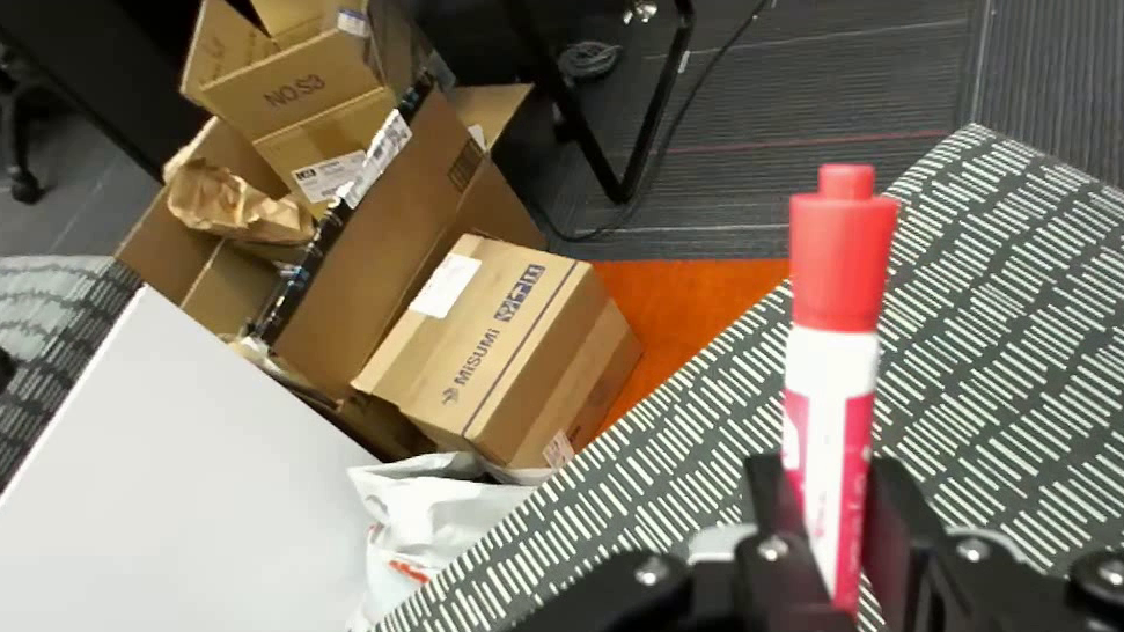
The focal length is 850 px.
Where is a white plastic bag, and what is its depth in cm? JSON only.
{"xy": [435, 511], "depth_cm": 92.6}
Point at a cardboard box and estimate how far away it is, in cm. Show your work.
Location: (502, 348)
Endpoints: (446, 447), (573, 260)
Size in the image = sqrt((573 - 446)^2 + (447 - 260)^2) = 226 px
Physical size ≈ 29.2 cm
Depth = focal length * physical size / size in the image = 850 * 29.2 / 226 = 109.8 cm
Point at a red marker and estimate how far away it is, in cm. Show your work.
Location: (842, 218)
Endpoints: (785, 382), (873, 391)
Size in the image = sqrt((873 - 785)^2 + (391 - 382)^2) = 88 px
Physical size ≈ 1.6 cm
Depth = focal length * physical size / size in the image = 850 * 1.6 / 88 = 15.5 cm
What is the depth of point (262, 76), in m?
1.12
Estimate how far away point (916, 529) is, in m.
0.14
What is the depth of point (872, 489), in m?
0.16
